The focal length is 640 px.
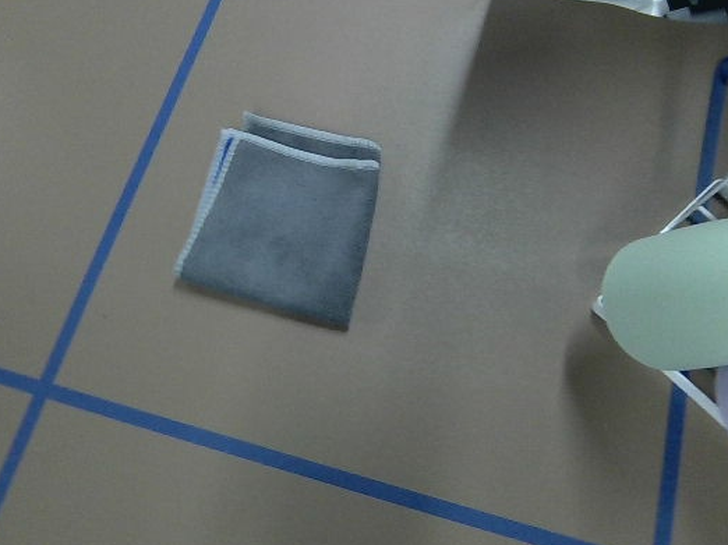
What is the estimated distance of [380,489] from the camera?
0.404 metres

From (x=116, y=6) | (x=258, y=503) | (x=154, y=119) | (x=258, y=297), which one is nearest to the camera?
(x=258, y=503)

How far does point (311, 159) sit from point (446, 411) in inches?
7.78

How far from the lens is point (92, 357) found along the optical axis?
434 millimetres

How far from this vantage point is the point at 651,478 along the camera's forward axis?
401 mm

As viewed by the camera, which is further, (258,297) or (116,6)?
(116,6)

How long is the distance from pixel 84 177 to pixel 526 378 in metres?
0.346

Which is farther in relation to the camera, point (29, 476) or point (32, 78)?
point (32, 78)

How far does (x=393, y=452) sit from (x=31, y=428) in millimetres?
235

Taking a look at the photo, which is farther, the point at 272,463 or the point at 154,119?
the point at 154,119

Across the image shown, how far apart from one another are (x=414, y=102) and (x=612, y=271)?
20.2cm

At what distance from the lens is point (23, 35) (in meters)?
0.514

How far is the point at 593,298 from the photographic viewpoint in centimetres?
43.5

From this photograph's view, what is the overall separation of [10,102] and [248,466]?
0.336m

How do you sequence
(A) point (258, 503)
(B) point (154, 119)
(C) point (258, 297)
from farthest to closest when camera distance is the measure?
(B) point (154, 119), (C) point (258, 297), (A) point (258, 503)

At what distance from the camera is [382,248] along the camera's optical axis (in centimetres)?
45.0

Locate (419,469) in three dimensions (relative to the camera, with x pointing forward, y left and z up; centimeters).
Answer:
(40.7, -3.4, -12.3)

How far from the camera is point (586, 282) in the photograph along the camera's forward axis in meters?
0.439

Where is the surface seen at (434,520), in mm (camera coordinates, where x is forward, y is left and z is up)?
(398, -43, -151)

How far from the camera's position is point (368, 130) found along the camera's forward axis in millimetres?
478

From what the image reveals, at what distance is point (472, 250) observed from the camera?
44.8 centimetres

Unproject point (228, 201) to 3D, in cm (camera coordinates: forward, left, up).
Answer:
(45.0, 9.5, 5.0)

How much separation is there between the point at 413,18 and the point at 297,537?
1.272 feet
